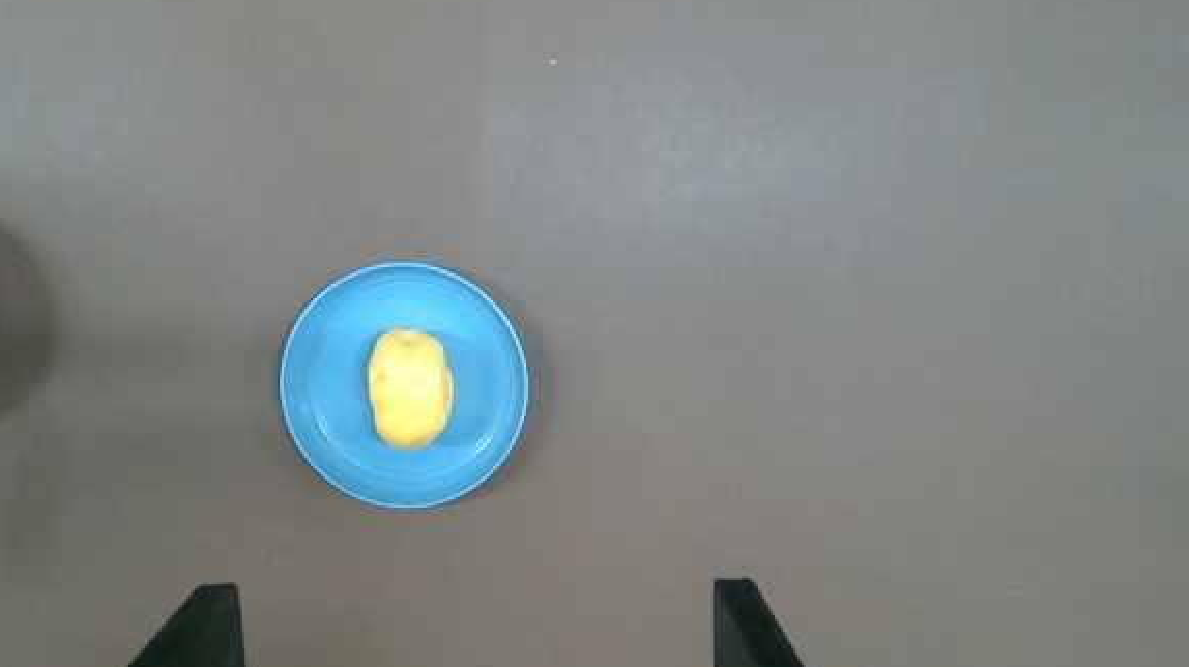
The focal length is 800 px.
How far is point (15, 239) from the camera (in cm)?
65.7
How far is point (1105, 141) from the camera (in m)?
0.634
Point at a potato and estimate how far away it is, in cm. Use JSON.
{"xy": [413, 390], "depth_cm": 60.7}
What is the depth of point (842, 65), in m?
0.632
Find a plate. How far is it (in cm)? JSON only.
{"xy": [487, 365], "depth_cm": 65.0}
